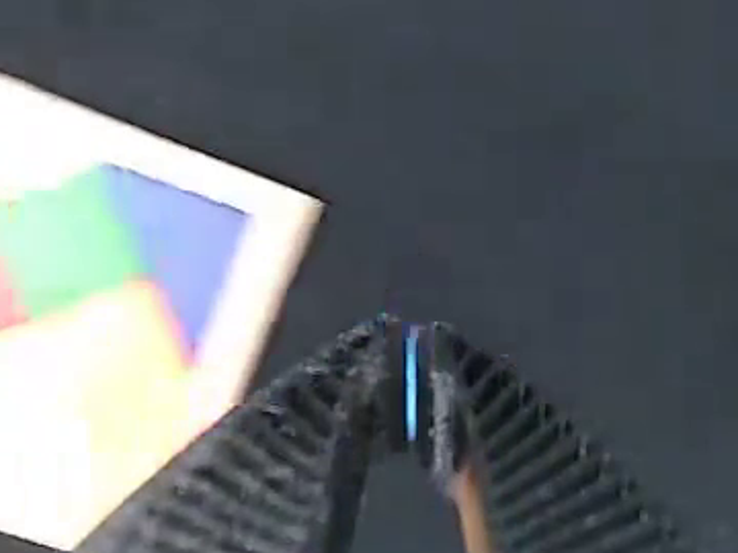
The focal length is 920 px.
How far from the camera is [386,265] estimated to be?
281 millimetres

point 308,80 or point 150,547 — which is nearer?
point 150,547

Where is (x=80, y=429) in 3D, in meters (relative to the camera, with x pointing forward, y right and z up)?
(0.292, -0.083, -0.044)

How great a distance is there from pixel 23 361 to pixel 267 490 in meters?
0.213

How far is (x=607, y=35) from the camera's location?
269 mm

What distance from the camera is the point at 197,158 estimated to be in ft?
0.920

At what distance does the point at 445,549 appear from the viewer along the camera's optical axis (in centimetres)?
29.0

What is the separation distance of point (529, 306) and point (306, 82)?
95mm

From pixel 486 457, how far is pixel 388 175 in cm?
18.2

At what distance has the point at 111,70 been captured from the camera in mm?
280

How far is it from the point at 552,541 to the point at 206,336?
20.8cm

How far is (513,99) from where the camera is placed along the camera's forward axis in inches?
10.75

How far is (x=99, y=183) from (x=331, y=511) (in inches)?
8.05

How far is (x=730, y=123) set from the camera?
0.269 meters

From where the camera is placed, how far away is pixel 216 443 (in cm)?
10.6

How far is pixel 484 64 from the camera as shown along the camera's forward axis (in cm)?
27.3

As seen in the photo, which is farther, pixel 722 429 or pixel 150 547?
pixel 722 429

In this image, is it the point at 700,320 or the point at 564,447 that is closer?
the point at 564,447

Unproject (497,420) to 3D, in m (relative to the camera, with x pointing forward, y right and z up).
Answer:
(0.111, 0.015, -0.017)

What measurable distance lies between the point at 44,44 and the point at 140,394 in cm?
10.5

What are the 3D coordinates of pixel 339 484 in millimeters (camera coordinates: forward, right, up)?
(105, -3, -23)
